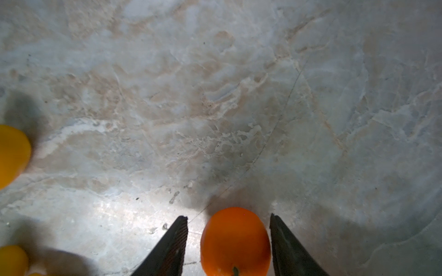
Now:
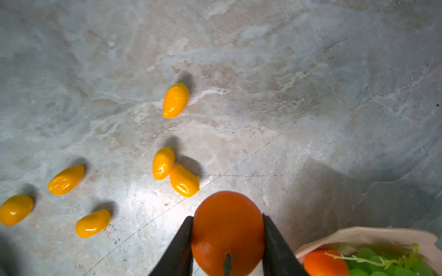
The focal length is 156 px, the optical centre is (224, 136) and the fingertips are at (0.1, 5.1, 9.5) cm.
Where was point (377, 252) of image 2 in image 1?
out of view
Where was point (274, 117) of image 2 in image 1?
[211, 164]
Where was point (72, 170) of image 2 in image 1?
out of view
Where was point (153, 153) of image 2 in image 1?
out of view
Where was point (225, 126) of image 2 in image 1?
[119, 188]
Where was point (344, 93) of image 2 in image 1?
[327, 111]
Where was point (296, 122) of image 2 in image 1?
[249, 168]
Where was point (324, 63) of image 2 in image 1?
[291, 59]
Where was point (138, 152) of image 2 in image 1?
out of view
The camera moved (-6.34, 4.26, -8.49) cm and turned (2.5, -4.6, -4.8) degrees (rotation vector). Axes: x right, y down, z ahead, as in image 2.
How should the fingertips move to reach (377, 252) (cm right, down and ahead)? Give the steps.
In image 1: out of view, so can't triangulate
Estimated depth ~ 15.9 cm
Right of the camera ~ 15.7 cm
Down from the camera ~ 11.2 cm
From the fingertips = (right, down, depth) - fingertips = (15.7, 11.2, 15.9) - (0.1, 5.1, 9.5) = (15.6, 6.1, 6.4) cm
If I closed now, would that point be between the fingertips? no
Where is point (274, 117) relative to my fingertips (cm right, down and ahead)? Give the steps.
In image 1: (211, 164)
Lens distortion: small
Corrected for the turn = (211, 164) rotated by (-2.5, 4.6, 4.8) degrees = (221, 170)
Shift in x = 221 - 274 = -53 px
Pixels from centre = 221 - 224 = -3 px
Depth = (focal length * move right - pixels from centre * move ahead) / shift = (156 * (-6.34) - (-3) * (-8.49)) / (-53) = (-989.04 - 25.47) / (-53) = -1014.51 / (-53) = 19.1 cm
Right of the camera ~ 6.2 cm
Down from the camera ~ -2.1 cm
From the fingertips = (right, down, depth) - fingertips = (6.2, -2.1, 19.1) - (0.1, 5.1, 9.5) = (6.1, -7.2, 9.6) cm
If I closed now, would that point be between the fingertips? no
